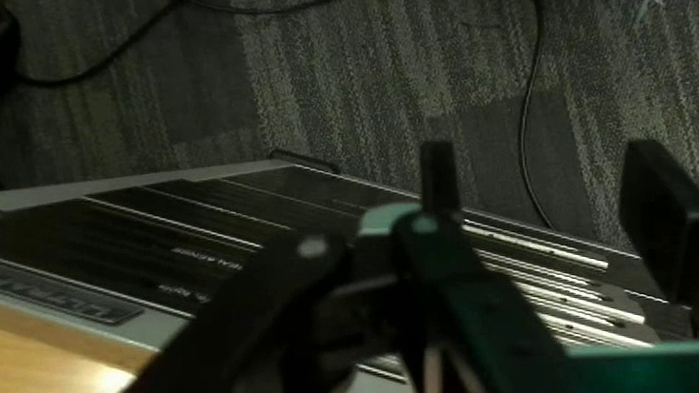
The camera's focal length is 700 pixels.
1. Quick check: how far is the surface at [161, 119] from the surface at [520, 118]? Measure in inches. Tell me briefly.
Between the surface at [161, 119] and the surface at [520, 118], the distance is 26.0 in.
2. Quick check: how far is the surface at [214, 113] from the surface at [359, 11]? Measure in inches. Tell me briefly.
Between the surface at [214, 113] and the surface at [359, 11], the distance is 12.8 in.
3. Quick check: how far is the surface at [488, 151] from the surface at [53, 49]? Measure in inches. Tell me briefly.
Between the surface at [488, 151] and the surface at [53, 49], the distance is 32.8 in.
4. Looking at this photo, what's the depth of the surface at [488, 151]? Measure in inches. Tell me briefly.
The z-distance from the camera to the surface at [488, 151] is 46.7 in.
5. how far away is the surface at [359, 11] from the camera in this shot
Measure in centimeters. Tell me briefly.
From where the picture was taken, the surface at [359, 11] is about 123.5 cm away.
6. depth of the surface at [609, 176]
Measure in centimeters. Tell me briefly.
The camera sees the surface at [609, 176] at a depth of 114.2 cm.
